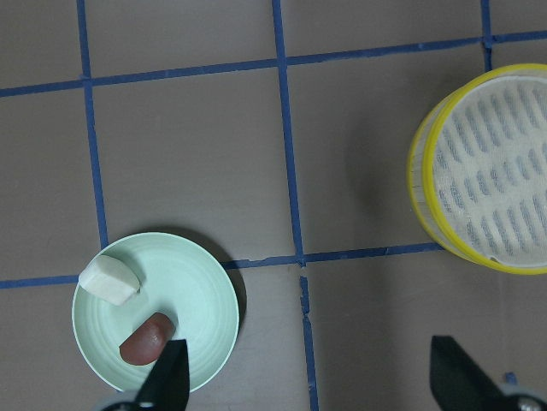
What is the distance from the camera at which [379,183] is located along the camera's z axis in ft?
1.583

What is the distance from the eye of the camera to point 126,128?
0.487m

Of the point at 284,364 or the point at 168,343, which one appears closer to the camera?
the point at 168,343

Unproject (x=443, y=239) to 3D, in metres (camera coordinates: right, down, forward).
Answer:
(0.183, 0.039, 0.449)

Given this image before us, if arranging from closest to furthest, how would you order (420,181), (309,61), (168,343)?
(168,343), (420,181), (309,61)

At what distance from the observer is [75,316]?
1.539 ft

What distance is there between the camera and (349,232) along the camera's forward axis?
49.0 centimetres

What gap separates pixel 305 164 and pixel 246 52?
149 mm

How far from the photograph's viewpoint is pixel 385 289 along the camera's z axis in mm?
495

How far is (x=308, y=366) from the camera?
20.00 inches

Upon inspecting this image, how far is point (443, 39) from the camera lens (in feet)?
1.512

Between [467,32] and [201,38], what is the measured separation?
1.012 ft

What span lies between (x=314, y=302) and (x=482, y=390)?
0.392m

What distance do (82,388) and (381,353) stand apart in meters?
0.391

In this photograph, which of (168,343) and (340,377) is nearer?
(168,343)

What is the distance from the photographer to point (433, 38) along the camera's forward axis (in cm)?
46.1

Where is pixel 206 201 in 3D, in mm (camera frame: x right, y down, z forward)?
(-91, -3, 492)

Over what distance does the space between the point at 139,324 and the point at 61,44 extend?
1.158 ft

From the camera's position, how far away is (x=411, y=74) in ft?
1.531

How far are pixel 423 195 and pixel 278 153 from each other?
0.568 ft

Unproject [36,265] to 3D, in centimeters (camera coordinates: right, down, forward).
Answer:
(-31.1, 7.8, 50.8)

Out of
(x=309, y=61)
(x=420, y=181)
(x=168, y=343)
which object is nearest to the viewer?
(x=168, y=343)
